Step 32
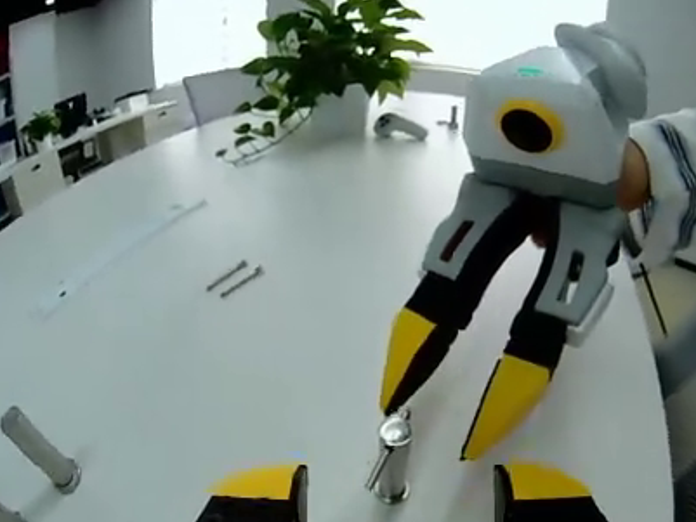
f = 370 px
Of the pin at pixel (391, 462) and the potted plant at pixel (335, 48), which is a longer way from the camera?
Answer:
potted plant
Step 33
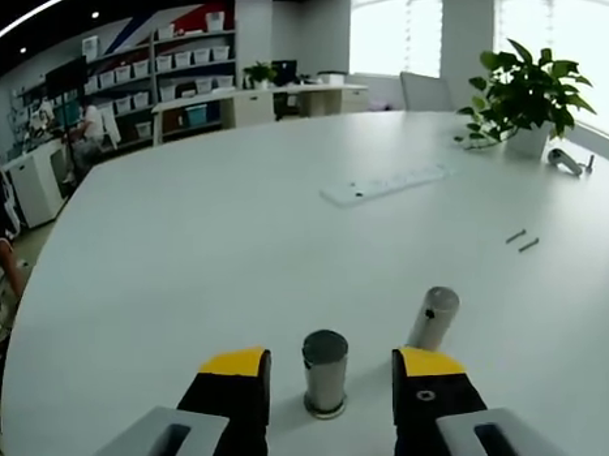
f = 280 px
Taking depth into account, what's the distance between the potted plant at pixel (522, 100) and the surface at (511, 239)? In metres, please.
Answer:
0.570
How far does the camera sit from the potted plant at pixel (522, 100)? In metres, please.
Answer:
0.528
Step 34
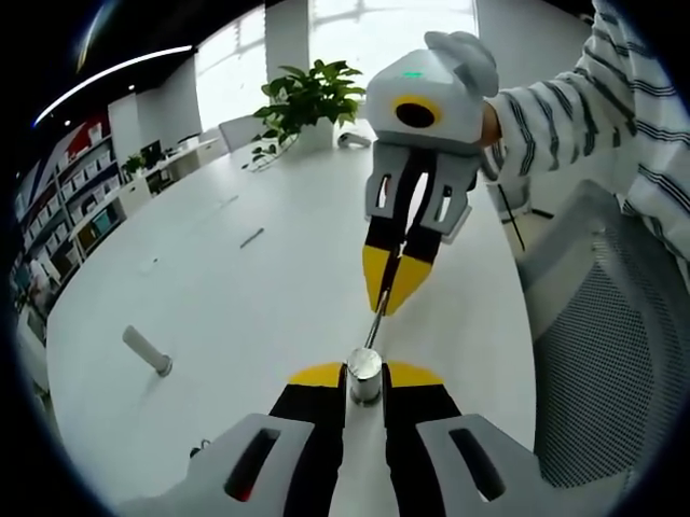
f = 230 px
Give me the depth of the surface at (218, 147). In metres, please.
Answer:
2.412
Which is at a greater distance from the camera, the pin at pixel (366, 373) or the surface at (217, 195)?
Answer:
surface at (217, 195)
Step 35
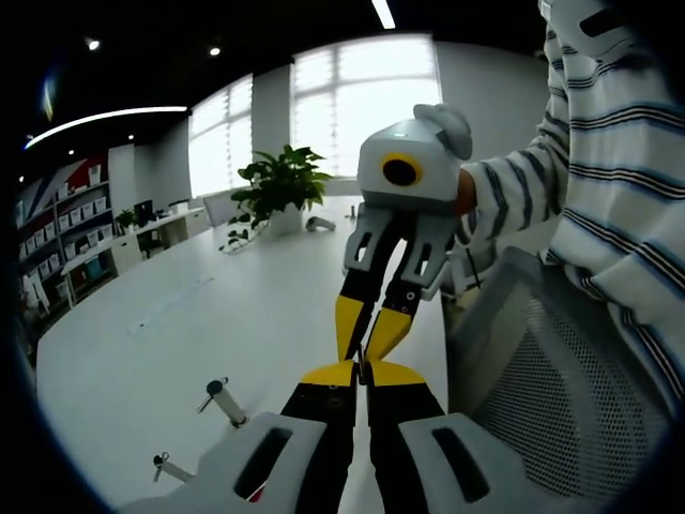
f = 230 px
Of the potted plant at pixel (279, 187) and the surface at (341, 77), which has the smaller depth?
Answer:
potted plant at pixel (279, 187)
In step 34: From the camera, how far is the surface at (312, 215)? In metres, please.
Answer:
0.375
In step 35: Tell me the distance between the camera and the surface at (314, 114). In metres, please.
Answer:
2.243
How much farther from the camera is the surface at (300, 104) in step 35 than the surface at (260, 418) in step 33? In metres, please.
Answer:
2.163
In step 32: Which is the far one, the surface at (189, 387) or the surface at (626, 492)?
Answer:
surface at (189, 387)
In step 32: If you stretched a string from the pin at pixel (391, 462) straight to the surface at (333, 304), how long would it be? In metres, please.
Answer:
0.179
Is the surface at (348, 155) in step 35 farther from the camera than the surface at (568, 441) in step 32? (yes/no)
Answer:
Yes
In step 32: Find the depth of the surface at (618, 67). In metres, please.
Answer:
0.103
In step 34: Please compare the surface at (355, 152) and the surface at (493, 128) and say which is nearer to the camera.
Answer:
surface at (493, 128)
